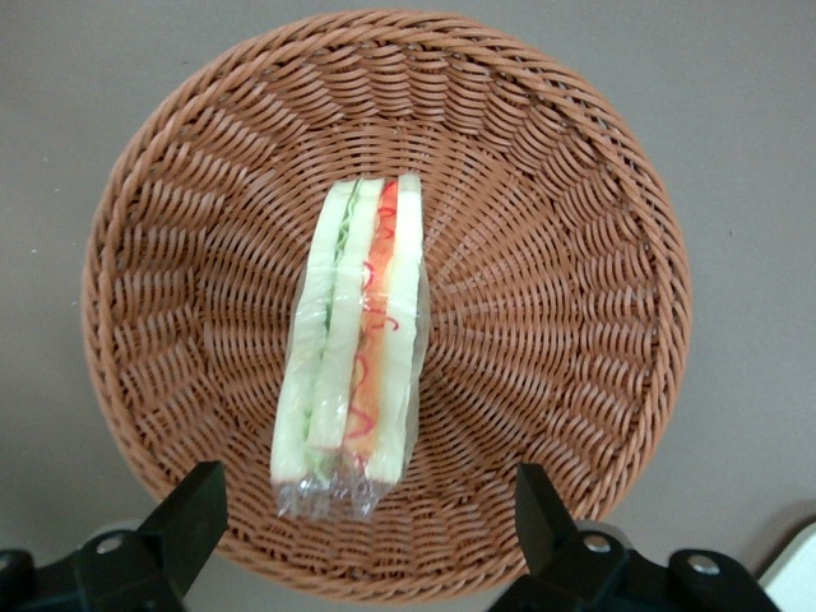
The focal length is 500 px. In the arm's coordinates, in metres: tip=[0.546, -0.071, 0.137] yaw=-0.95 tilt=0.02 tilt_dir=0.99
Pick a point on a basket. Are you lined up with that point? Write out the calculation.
Basket: pixel (556, 254)
Spot straight below the gripper: (376, 458)
Offset right in the image: about 0.094 m
Offset up in the image: about 0.066 m
Image right, in the arm's axes = (cos(yaw), sin(yaw)) = (cos(-0.95), sin(-0.95)) = (0.582, -0.813)
Image up, in the arm's axes = (-sin(yaw), cos(yaw)) = (0.813, 0.582)
Move = offset right * image right + offset up * image up = 0.094 * (0.582, -0.813) + 0.066 * (0.813, 0.582) = (0.108, -0.038) m
Goal = tip + move = (0.546, -0.071) + (0.108, -0.038) = (0.654, -0.109) m
Distance to move = sqrt(0.108^2 + (-0.038)^2) = 0.114 m
Lined up (within 0.02 m)? 0.114 >= 0.02, so no
